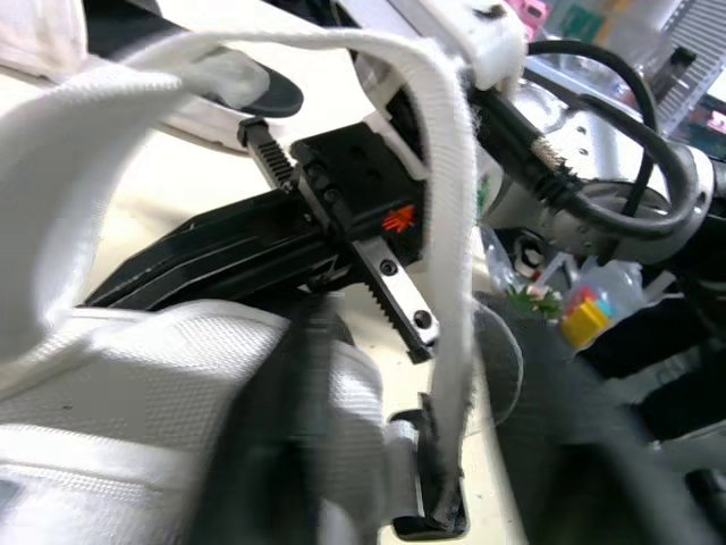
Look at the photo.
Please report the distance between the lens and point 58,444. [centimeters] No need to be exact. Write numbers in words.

Seven centimetres

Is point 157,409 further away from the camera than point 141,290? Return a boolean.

False

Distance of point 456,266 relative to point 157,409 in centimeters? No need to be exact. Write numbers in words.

Six centimetres

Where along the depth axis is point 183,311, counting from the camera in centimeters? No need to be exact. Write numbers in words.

Ten centimetres

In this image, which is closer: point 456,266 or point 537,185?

Point 456,266

